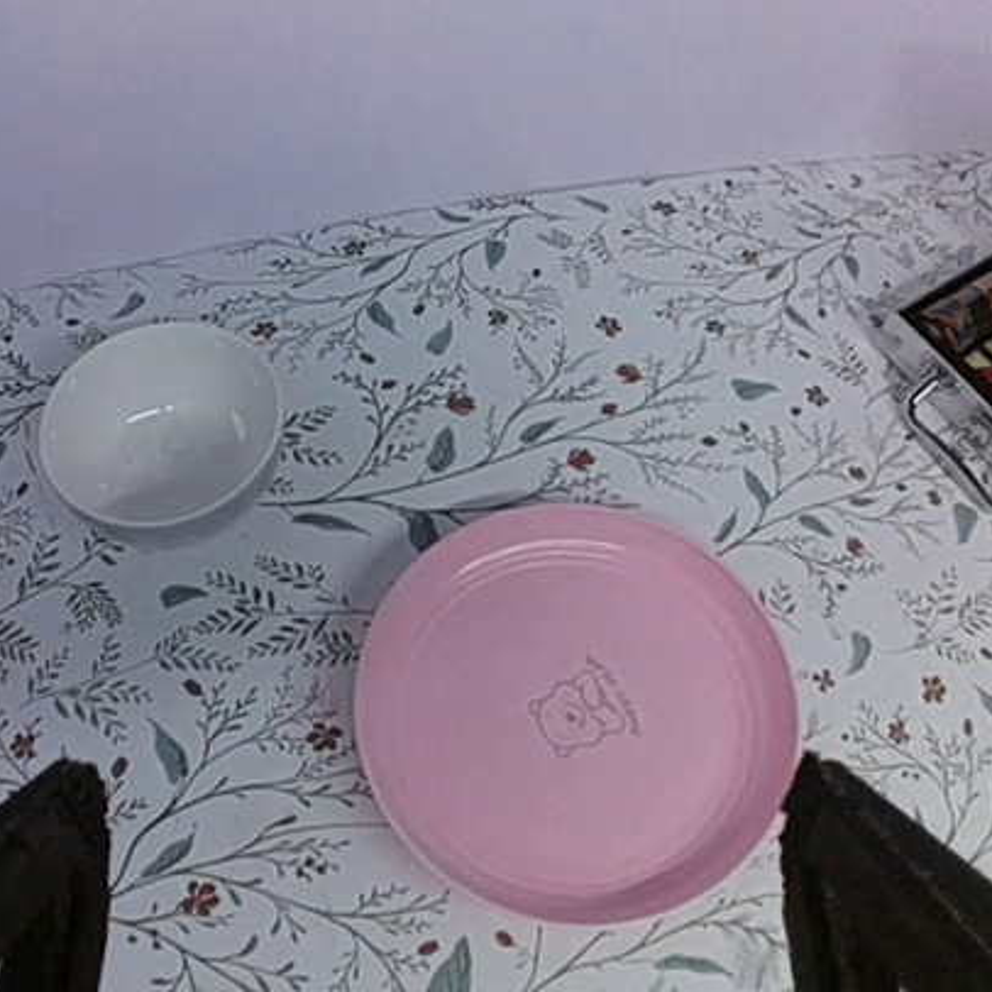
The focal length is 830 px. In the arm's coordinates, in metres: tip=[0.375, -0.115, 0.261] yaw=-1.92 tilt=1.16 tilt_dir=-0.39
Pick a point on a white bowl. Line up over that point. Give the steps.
White bowl: pixel (157, 423)
Where the gripper would land: (390, 937)
Error right in the image ≈ -0.127 m
Error up in the image ≈ 0.233 m
Image right, in the arm's axes = (cos(yaw), sin(yaw)) = (cos(-1.92), sin(-1.92)) = (-0.342, -0.940)
Image up, in the arm's axes = (-sin(yaw), cos(yaw)) = (0.940, -0.342)
Move = error right × image right + error up × image up = -0.127 × (-0.342, -0.940) + 0.233 × (0.940, -0.342) = (0.262, 0.040) m
Target = tip + move = (0.375, -0.115) + (0.262, 0.040) = (0.637, -0.075) m
Length of the move = √(0.262² + 0.040²) = 0.265 m
Lined up already (within 0.02 m)? 0.265 ≥ 0.02, so no
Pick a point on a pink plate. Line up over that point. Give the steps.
Pink plate: pixel (577, 712)
Where the gripper would land: (390, 937)
Error right in the image ≈ 0.081 m
Error up in the image ≈ 0.100 m
Image right, in the arm's axes = (cos(yaw), sin(yaw)) = (cos(-1.92), sin(-1.92)) = (-0.342, -0.940)
Image up, in the arm's axes = (-sin(yaw), cos(yaw)) = (0.940, -0.342)
Move = error right × image right + error up × image up = 0.081 × (-0.342, -0.940) + 0.100 × (0.940, -0.342) = (0.066, -0.110) m
Target = tip + move = (0.375, -0.115) + (0.066, -0.110) = (0.441, -0.225) m
Length of the move = √(0.066² + (-0.110)²) = 0.128 m
Lined up already (within 0.02 m)? 0.128 ≥ 0.02, so no
